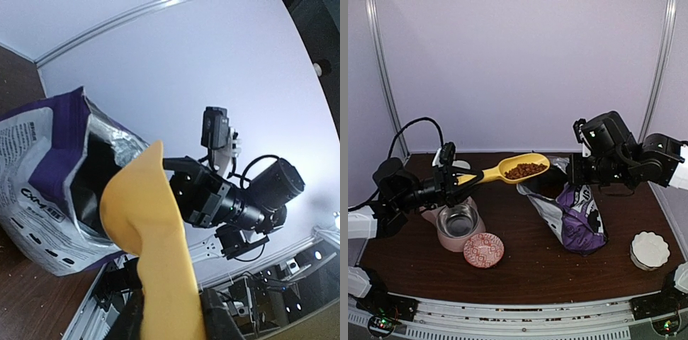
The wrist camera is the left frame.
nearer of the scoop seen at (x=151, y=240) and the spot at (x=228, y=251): scoop seen at (x=151, y=240)
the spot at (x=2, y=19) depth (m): 0.43
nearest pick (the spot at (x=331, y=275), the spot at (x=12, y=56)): spot at (x=12, y=56)
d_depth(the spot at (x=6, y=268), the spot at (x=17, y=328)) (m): 0.05
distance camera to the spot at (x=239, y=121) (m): 0.77
